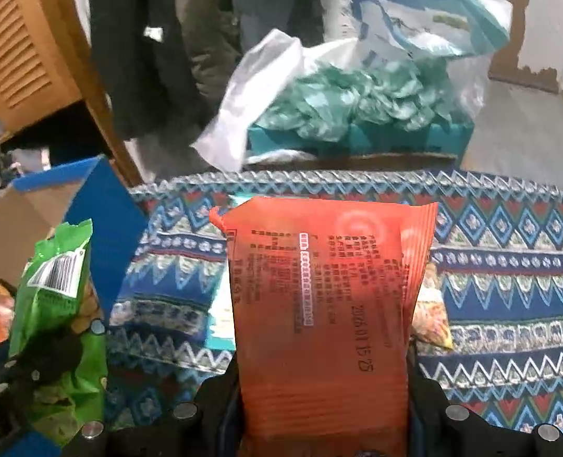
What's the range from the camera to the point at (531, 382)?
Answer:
7 inches
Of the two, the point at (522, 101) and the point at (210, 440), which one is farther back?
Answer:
the point at (522, 101)
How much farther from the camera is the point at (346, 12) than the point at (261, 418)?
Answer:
19 inches
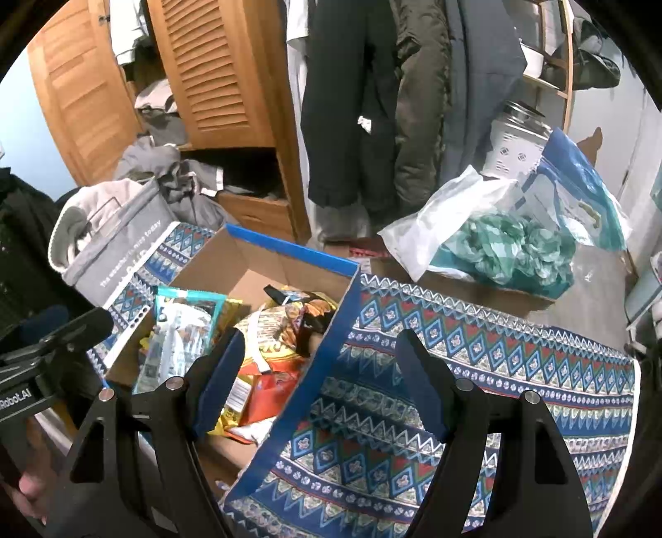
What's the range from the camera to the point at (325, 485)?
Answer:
8 inches
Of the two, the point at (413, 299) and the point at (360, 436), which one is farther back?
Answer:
the point at (413, 299)
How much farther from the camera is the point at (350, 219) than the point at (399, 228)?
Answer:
11 inches
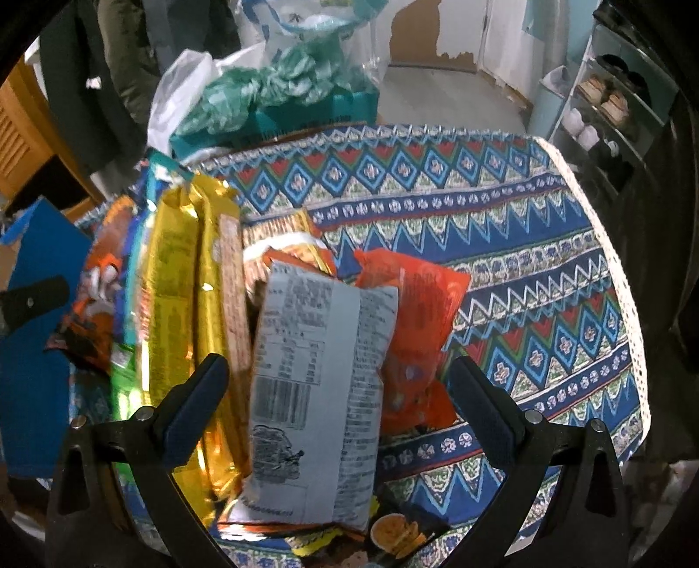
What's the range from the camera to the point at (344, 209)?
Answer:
9 inches
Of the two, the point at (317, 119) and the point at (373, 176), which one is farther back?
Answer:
the point at (317, 119)
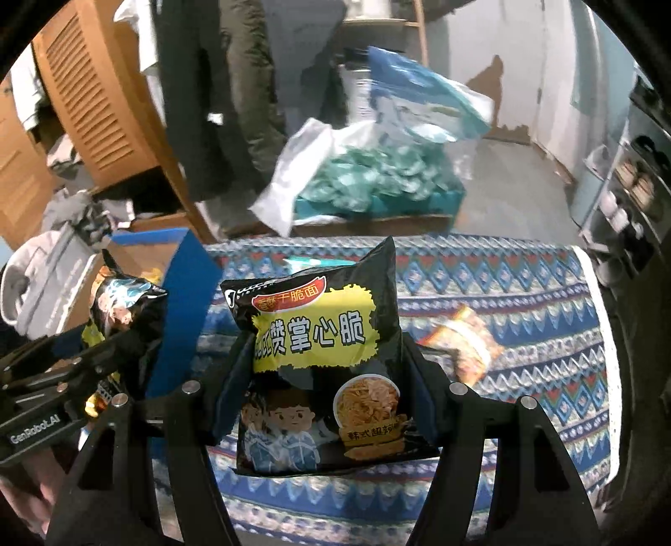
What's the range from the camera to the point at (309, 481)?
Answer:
8 inches
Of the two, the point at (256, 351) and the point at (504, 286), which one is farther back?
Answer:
the point at (504, 286)
